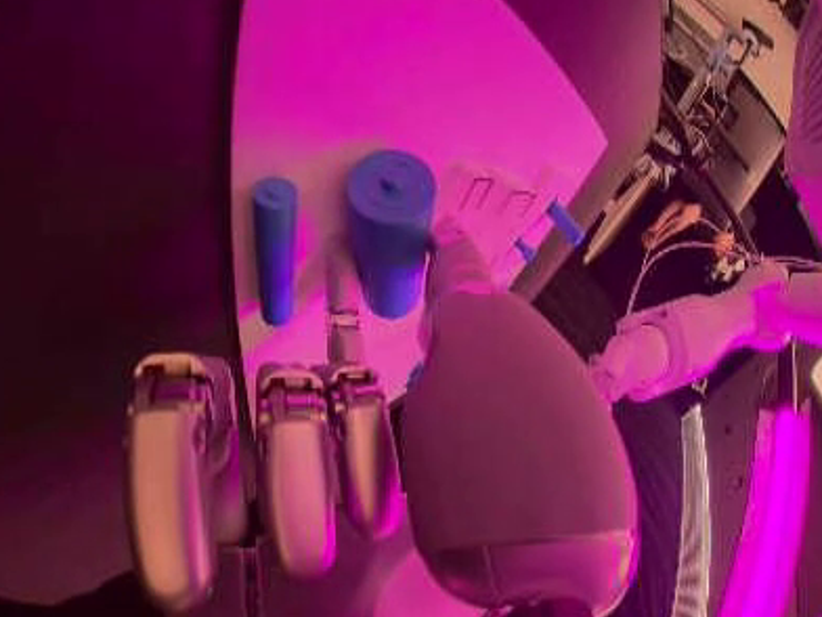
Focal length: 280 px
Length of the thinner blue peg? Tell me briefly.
Estimated 1.9 in.
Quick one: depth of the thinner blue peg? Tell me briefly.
Around 3.3 in.
